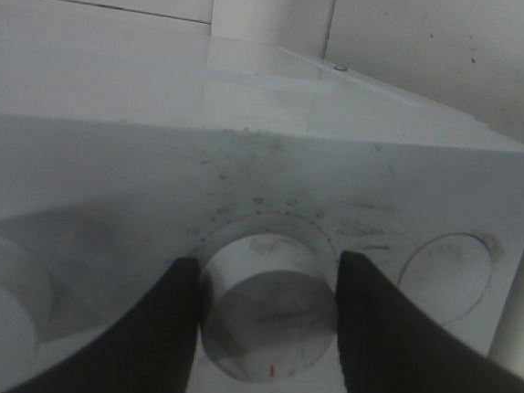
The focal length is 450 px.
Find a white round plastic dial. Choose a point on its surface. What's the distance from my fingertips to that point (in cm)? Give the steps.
Where the fingertips would meet: at (265, 288), depth ≈ 12.0 cm
White round plastic dial: at (266, 305), depth ≈ 11.3 cm
Forward = object depth - fingertip depth = 11.3 - 12.0 = -0.7 cm
Right of the fingertips ≈ 0.0 cm
Down from the fingertips ≈ 0.2 cm
Distance = √(forward² + right² + down²) = √((-0.7)² + 0.0² + 0.2²) = 0.7 cm
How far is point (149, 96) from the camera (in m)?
0.134
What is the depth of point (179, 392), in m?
0.097
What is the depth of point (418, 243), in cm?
14.3
